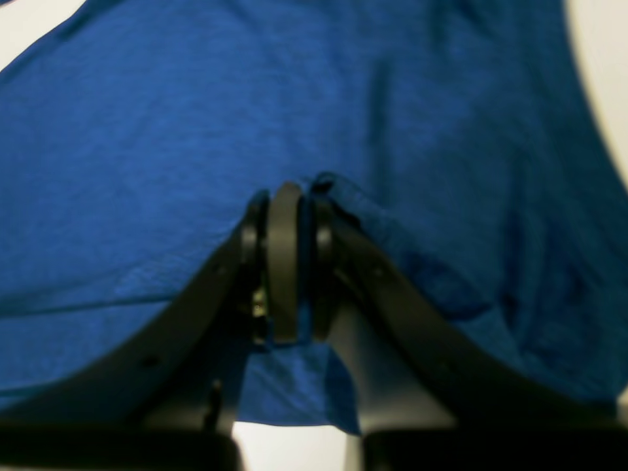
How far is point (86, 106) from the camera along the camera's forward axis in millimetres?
293

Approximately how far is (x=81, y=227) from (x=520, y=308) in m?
0.278

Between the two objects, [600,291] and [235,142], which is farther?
[235,142]

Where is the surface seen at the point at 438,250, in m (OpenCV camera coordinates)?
(0.049, 0.006, 0.141)

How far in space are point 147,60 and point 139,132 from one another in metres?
0.060

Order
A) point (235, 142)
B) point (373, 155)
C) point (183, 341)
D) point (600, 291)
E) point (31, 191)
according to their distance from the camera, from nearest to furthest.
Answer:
point (183, 341)
point (600, 291)
point (373, 155)
point (235, 142)
point (31, 191)

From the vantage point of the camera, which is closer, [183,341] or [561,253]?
[183,341]

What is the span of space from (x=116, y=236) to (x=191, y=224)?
2.53 inches

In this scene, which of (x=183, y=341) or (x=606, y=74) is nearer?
(x=183, y=341)

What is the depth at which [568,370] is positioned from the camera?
116 mm

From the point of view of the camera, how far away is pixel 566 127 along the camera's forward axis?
0.140 m

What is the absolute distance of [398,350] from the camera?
0.062m

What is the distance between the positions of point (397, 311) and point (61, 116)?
350mm

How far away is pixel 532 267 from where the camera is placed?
12.7cm

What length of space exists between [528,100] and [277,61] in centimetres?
14.0

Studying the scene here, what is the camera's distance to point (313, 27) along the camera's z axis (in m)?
0.209

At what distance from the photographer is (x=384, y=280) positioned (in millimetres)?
78

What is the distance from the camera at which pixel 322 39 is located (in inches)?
8.03

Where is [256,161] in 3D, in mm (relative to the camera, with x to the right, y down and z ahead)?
(-32, -41, 203)

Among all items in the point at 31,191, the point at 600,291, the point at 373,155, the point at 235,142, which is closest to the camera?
the point at 600,291

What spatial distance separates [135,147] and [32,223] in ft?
0.388

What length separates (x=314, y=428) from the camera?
0.149 meters

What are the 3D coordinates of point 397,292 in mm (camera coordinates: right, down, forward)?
(18, 12, 75)
